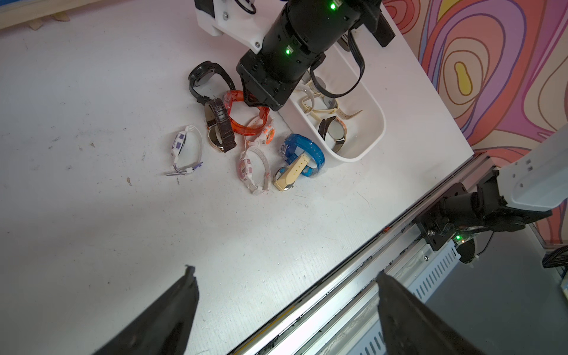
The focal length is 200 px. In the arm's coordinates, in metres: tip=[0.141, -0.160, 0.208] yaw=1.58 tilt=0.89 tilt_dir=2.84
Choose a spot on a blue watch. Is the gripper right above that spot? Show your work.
Blue watch: pixel (294, 141)
Spot straight below the gripper: (234, 266)
Error right in the picture: about 0.074 m
Error up in the picture: about 0.168 m
Picture right, in the arm's axes = (cos(yaw), sin(yaw)) = (cos(1.58), sin(1.58)) = (-0.009, 1.000)
Picture up, in the arm's axes = (-sin(yaw), cos(yaw)) = (-1.000, -0.009)
Move = error right * picture right + error up * picture up = 0.074 * (-0.009, 1.000) + 0.168 * (-1.000, -0.009) = (-0.169, 0.072) m
Target = tip + move = (0.141, -0.160) + (-0.169, 0.072) = (-0.028, -0.088) m
Distance to move = sqrt((-0.169)^2 + 0.072^2) = 0.184 m
Lined up (within 0.02 m)? 0.184 >= 0.02, so no
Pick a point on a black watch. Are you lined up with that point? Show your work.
Black watch: pixel (202, 73)
Spot straight below the gripper: (234, 266)
Error right in the picture: about -0.071 m
Error up in the picture: about 0.248 m
Picture right, in the arm's axes = (cos(yaw), sin(yaw)) = (cos(1.58), sin(1.58)) = (-0.009, 1.000)
Picture up, in the arm's axes = (-sin(yaw), cos(yaw)) = (-1.000, -0.009)
Move = error right * picture right + error up * picture up = -0.071 * (-0.009, 1.000) + 0.248 * (-1.000, -0.009) = (-0.247, -0.073) m
Target = tip + move = (0.141, -0.160) + (-0.247, -0.073) = (-0.106, -0.233) m
Distance to move = sqrt((-0.247)^2 + (-0.073)^2) = 0.258 m
Lined up (within 0.02 m)? 0.258 >= 0.02, so no
